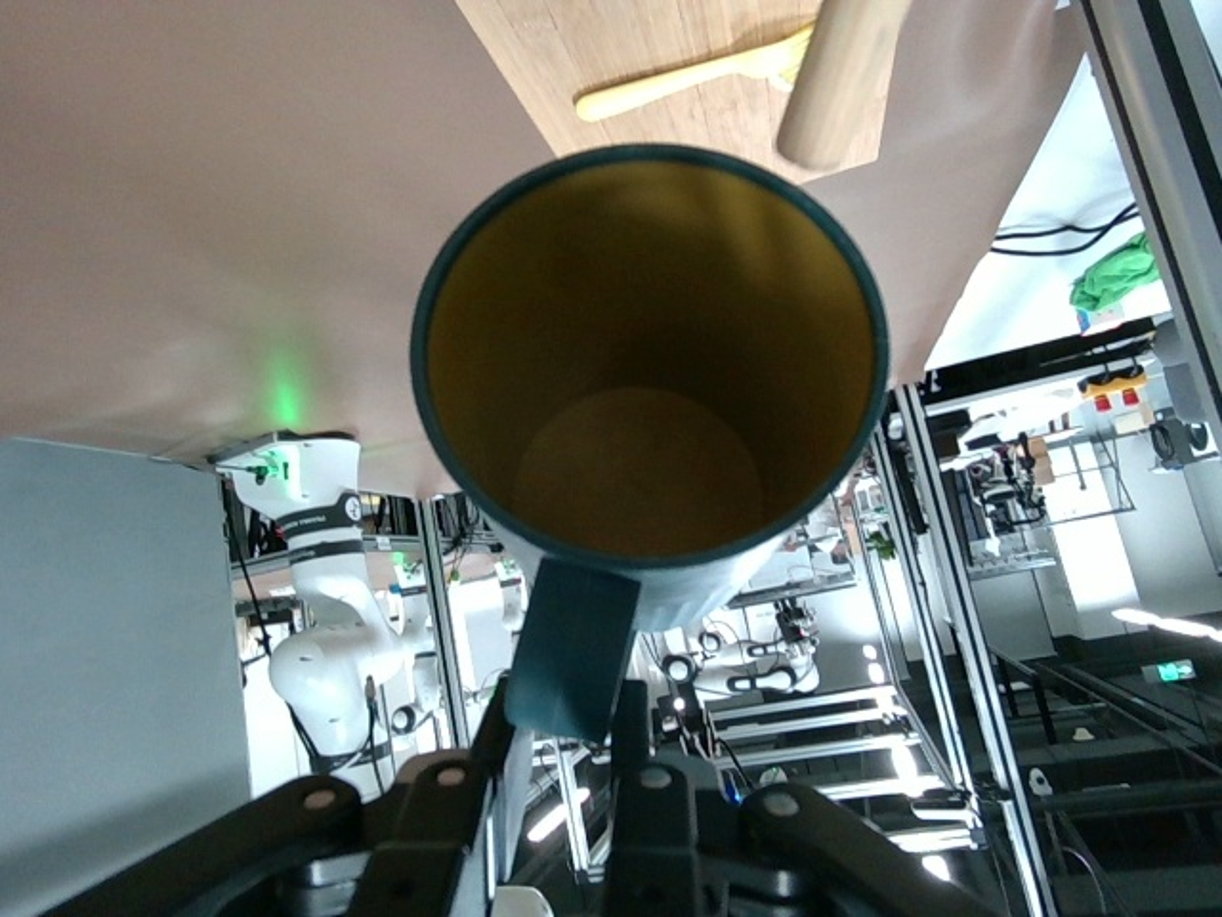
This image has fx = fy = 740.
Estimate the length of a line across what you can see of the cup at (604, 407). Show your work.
Real size: about 7.1 cm
Edges: (439, 253), (767, 558)
Size in pixels = sqrt((767 - 439)^2 + (558 - 253)^2) = 448 px
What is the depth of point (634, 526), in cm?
18.4
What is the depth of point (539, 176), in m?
0.124
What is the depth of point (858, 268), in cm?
12.1
